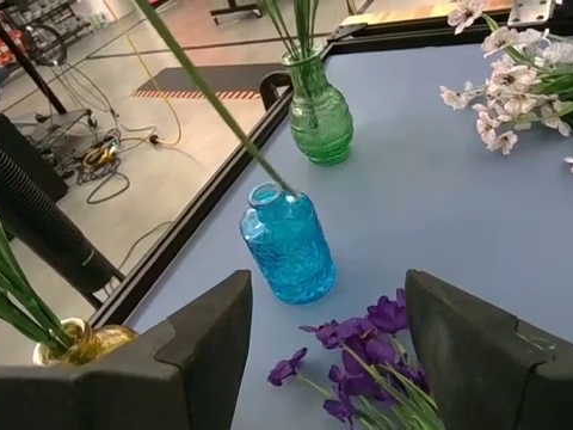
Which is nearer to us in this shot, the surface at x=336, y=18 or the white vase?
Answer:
This image doesn't seem to have a white vase in it.
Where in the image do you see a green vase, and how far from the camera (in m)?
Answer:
x=321, y=114, 0.43 m
